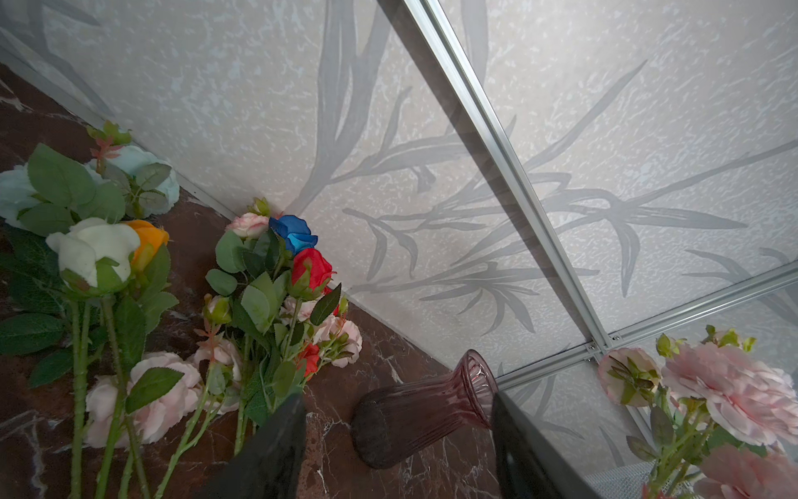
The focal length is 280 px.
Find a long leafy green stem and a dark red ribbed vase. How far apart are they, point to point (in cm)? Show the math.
Long leafy green stem: pixel (79, 333), depth: about 23.8 cm
Dark red ribbed vase: pixel (405, 416), depth: about 39.6 cm
Gap across the image: about 32.4 cm
Depth gap = 39.6 - 23.8 = 15.8 cm
Total distance = sqrt(gap across the image^2 + depth gap^2) = sqrt(32.4^2 + 15.8^2) = 36.0 cm
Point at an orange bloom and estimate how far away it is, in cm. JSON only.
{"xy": [153, 236], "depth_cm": 29.8}
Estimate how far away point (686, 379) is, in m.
0.228
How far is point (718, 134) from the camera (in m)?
0.444
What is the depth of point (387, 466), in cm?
41.9
